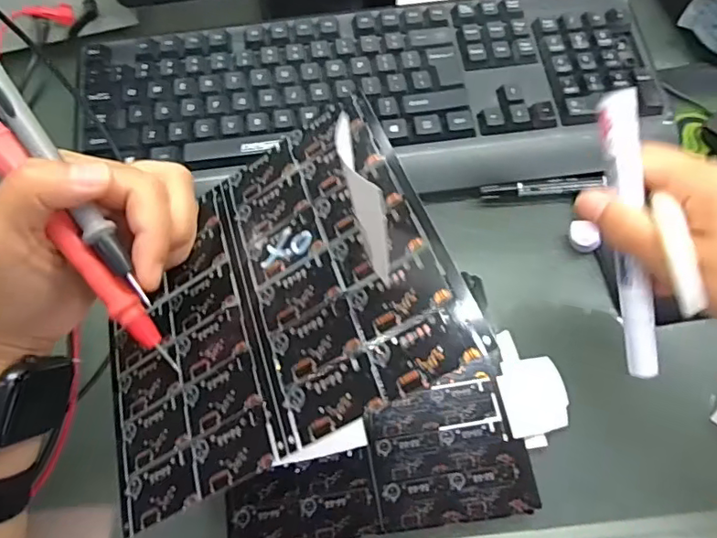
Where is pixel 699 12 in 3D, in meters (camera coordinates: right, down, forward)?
(0.269, -0.204, 0.442)

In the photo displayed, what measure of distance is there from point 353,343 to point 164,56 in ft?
1.04

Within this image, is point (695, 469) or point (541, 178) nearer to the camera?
point (695, 469)

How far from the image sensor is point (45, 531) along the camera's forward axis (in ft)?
1.01

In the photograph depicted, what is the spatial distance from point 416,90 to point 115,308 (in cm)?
27.4

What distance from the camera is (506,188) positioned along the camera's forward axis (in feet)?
1.30

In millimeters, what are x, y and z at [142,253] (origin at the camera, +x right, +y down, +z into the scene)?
(-91, -6, 224)

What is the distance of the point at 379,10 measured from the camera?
0.43 metres

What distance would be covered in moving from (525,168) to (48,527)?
0.38 meters

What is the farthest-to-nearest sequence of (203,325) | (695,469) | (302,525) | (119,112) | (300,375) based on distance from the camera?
1. (119,112)
2. (695,469)
3. (302,525)
4. (203,325)
5. (300,375)

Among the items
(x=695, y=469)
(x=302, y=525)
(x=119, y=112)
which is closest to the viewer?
(x=302, y=525)

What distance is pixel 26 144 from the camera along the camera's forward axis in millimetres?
217

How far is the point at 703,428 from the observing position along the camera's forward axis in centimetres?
34.1

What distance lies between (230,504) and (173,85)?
29.4cm

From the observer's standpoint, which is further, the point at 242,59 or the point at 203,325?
the point at 242,59

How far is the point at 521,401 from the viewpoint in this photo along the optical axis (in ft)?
1.09

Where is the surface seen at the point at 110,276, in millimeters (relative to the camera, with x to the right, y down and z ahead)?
(-104, 3, 223)

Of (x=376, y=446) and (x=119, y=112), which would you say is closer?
(x=376, y=446)

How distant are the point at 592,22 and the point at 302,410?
384 mm

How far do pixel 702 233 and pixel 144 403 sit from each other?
0.26 m

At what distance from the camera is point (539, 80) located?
0.41 m

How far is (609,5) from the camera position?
0.43m

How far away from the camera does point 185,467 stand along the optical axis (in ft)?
0.71
